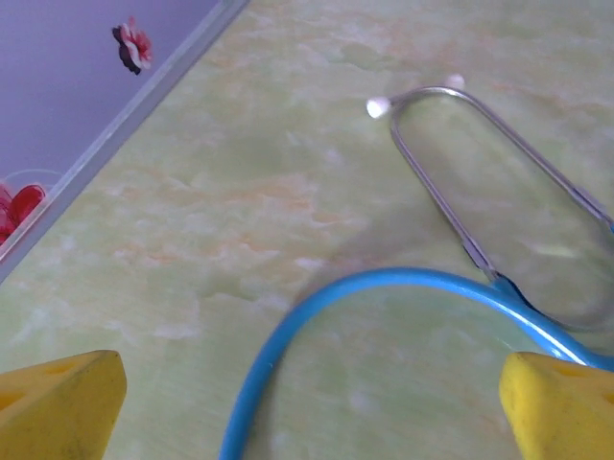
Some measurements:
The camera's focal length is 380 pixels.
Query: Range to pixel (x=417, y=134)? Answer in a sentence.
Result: In this image, the depth of pixel (x=417, y=134) is roughly 22.6cm.
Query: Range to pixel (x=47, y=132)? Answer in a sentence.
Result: In this image, the depth of pixel (x=47, y=132) is roughly 26.8cm.
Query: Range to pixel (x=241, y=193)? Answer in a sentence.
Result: In this image, the depth of pixel (x=241, y=193) is roughly 21.3cm.
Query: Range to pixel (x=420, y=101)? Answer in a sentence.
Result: In this image, the depth of pixel (x=420, y=101) is roughly 24.1cm.
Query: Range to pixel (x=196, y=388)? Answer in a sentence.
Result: In this image, the depth of pixel (x=196, y=388) is roughly 15.9cm.
